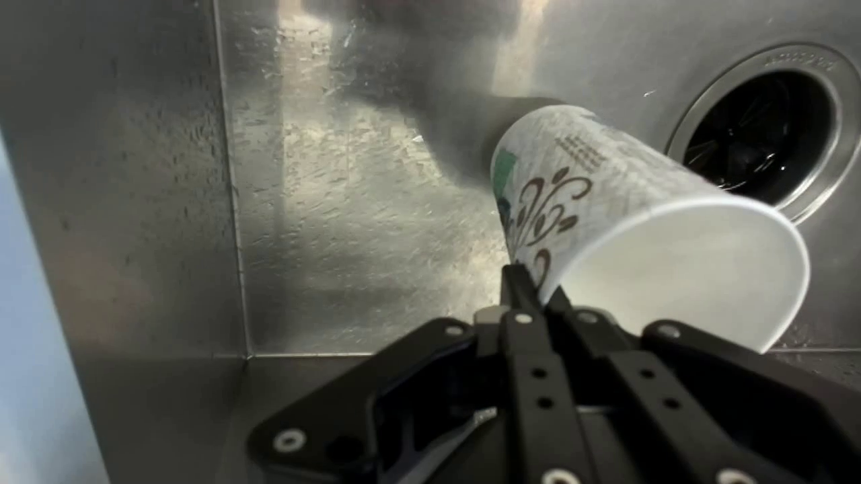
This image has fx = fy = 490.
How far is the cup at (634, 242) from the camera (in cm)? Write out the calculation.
True size ~ 12.3 cm
Edges: (491, 167), (789, 324)
Size in pixels = sqrt((789 - 491)**2 + (324 - 167)**2) = 337 px
Depth = focal length * true size / size in pixels = 490 * 12.3 / 337 = 17.9 cm
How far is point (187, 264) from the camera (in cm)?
17.5
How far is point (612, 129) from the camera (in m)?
0.19
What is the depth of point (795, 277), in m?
0.15
